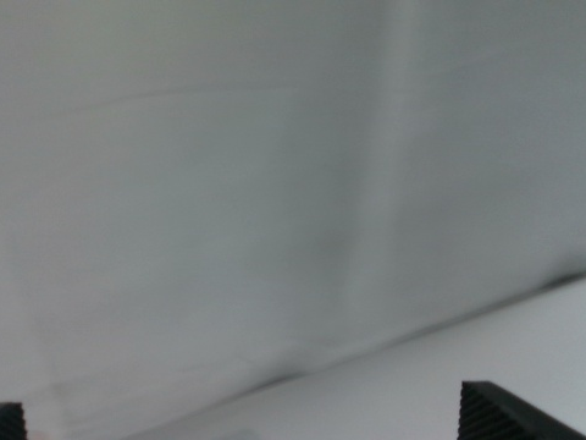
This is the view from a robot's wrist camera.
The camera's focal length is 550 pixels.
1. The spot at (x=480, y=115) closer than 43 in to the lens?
Yes.
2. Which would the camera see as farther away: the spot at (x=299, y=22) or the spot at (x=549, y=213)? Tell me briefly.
The spot at (x=549, y=213) is farther.
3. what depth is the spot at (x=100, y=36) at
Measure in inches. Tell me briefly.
Looks like 12.0 in.
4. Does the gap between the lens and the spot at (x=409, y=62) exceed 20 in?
No.
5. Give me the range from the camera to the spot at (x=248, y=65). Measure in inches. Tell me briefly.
13.7 in, roughly.
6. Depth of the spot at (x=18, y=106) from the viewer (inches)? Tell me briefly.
That's 12.0 in.
